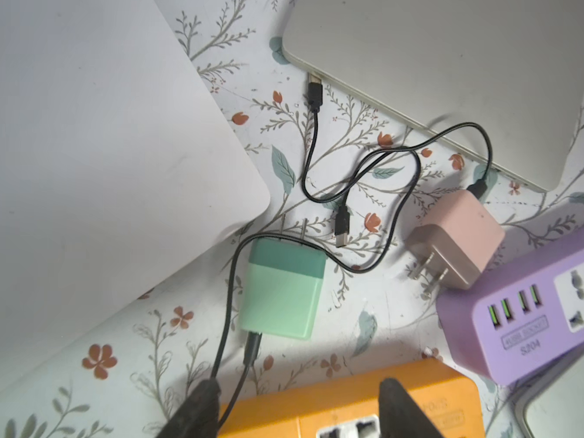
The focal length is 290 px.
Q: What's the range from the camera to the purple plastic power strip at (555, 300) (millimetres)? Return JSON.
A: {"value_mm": 174}
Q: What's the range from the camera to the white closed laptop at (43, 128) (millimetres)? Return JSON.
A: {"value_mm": 142}
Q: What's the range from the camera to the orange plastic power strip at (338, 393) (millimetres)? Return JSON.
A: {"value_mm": 158}
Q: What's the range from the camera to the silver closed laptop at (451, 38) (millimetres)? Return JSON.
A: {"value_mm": 183}
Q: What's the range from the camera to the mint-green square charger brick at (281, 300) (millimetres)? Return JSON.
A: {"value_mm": 154}
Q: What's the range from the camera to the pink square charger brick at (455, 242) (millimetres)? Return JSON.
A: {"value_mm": 171}
